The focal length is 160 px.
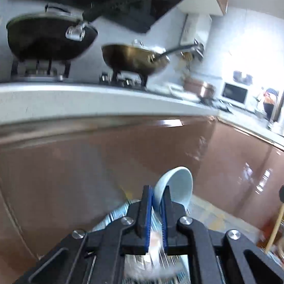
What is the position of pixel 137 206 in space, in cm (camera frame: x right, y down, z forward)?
(-0.4, 4.3, 10.0)

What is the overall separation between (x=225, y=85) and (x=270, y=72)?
530 mm

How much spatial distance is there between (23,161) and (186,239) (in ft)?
0.790

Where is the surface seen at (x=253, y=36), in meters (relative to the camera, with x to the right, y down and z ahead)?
(1.131, -1.144, 1.068)

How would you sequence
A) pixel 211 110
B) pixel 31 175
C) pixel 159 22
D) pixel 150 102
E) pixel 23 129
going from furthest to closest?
1. pixel 159 22
2. pixel 211 110
3. pixel 150 102
4. pixel 31 175
5. pixel 23 129

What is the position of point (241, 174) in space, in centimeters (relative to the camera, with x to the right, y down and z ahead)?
(70.2, 23.2, 94.6)

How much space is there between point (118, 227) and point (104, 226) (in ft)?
1.208

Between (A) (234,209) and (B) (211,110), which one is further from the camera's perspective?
(A) (234,209)

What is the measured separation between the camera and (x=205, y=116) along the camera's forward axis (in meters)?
0.772

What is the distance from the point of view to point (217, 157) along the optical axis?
1048 mm

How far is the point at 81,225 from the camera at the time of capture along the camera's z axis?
351mm

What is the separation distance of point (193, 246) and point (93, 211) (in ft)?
1.226

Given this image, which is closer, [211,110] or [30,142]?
[30,142]

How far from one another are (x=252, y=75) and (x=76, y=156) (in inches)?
65.06

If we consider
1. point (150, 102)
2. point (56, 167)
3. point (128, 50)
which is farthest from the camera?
point (128, 50)

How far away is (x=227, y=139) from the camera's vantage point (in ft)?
3.241

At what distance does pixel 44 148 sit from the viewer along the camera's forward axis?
216 mm

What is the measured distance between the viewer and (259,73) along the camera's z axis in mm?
1137

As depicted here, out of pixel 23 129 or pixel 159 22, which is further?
pixel 159 22

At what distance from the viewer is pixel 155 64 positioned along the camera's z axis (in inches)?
23.20

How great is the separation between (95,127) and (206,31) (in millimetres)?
1619

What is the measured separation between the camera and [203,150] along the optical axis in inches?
41.22

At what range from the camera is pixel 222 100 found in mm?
1418
